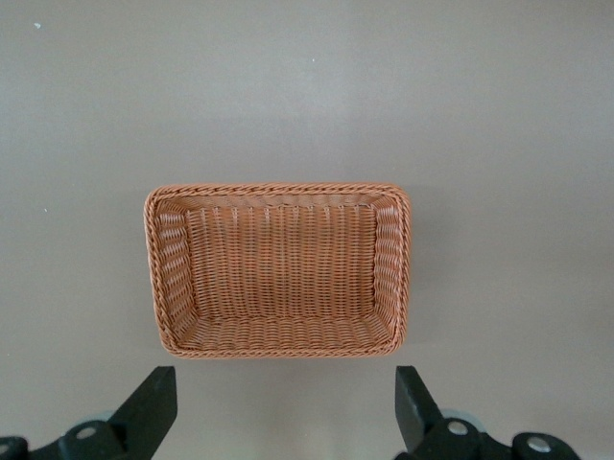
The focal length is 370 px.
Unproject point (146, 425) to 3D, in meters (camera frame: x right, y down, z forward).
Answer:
(-0.054, 0.064, 0.122)

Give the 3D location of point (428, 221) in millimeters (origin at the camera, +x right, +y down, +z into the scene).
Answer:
(172, -18, 542)

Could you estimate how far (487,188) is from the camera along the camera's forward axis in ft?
1.75

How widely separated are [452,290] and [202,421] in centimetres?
45.3

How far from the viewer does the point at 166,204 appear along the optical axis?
0.48m

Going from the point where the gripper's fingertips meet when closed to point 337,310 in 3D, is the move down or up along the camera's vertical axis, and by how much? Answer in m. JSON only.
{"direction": "down", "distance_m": 0.054}

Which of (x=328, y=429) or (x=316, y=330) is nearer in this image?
(x=316, y=330)

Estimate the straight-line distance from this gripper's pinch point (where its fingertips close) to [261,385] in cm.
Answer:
47.2

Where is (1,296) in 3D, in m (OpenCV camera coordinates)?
(-0.467, 0.095, 0.558)

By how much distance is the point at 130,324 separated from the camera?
57.0 centimetres

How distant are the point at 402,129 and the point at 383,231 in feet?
0.47

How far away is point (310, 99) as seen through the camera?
0.50m

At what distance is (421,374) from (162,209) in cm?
46.6

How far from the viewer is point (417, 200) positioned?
0.54m

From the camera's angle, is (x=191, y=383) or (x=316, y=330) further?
(x=191, y=383)

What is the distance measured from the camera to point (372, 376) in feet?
1.95

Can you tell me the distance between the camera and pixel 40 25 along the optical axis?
0.48 m

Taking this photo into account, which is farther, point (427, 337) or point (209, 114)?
point (427, 337)

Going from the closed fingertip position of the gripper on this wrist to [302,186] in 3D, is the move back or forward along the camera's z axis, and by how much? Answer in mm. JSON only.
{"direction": "forward", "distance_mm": 306}

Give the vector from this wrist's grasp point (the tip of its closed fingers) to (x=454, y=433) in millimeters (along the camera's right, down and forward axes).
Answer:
(50, -7, -63)

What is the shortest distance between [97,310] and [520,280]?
0.65 metres

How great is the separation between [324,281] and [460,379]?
0.28 metres

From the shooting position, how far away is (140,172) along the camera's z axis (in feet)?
1.71

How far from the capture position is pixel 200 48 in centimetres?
48.7

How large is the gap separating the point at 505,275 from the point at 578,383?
0.774 feet
